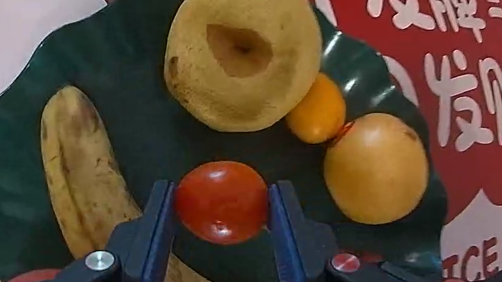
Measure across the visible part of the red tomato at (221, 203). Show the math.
Real size ≈ 2.8 cm
Edges: (221, 161), (221, 244)
Apparent size = 244 - 161 = 83 px
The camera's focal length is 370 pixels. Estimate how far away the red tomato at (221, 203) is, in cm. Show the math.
Depth = focal length * real size / apparent size = 370 * 2.8 / 83 = 12.5 cm
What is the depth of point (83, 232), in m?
0.131
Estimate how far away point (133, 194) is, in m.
0.166
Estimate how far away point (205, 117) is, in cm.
15.5
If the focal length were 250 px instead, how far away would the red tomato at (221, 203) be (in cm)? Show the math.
Depth = focal length * real size / apparent size = 250 * 2.8 / 83 = 8.4 cm
